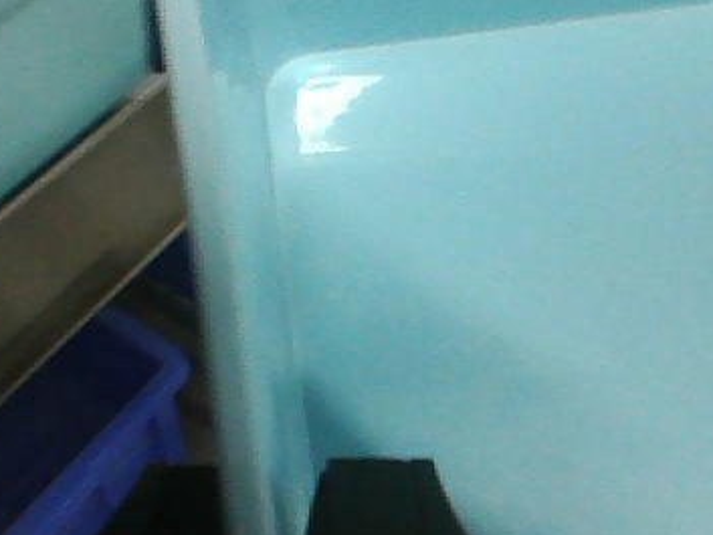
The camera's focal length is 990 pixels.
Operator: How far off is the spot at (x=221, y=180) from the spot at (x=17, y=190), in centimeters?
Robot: about 30.8 cm
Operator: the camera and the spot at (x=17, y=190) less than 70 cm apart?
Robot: yep
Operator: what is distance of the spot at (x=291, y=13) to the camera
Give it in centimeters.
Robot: about 19.4 cm
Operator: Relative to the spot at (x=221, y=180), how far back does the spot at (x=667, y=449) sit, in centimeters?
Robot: about 7.5 cm
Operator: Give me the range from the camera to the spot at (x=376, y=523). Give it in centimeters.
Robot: about 9.0 cm
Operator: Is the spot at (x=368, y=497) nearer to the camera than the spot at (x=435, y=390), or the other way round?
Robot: the spot at (x=368, y=497)
